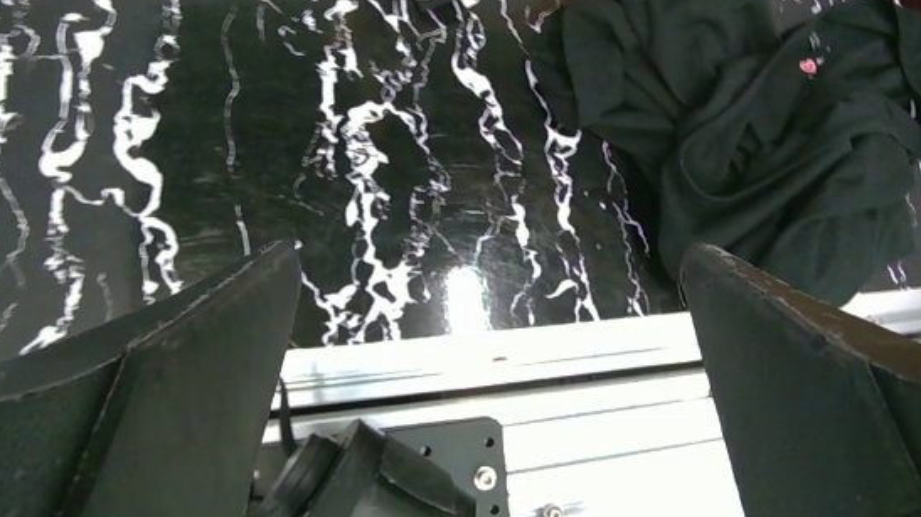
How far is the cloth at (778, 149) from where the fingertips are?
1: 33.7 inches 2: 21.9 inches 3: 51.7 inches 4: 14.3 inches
4
